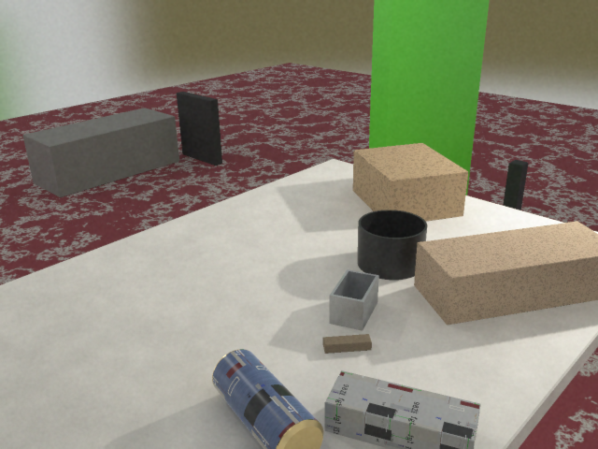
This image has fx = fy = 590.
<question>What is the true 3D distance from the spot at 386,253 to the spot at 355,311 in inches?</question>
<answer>5</answer>
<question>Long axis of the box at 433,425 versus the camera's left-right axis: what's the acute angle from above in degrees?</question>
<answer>22</answer>
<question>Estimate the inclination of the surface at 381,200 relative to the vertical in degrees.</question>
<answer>0</answer>
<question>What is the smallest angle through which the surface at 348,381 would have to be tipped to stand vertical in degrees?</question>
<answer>90</answer>
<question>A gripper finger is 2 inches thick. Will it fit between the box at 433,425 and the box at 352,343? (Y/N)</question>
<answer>Y</answer>
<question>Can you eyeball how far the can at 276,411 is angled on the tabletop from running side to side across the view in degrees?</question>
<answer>56</answer>
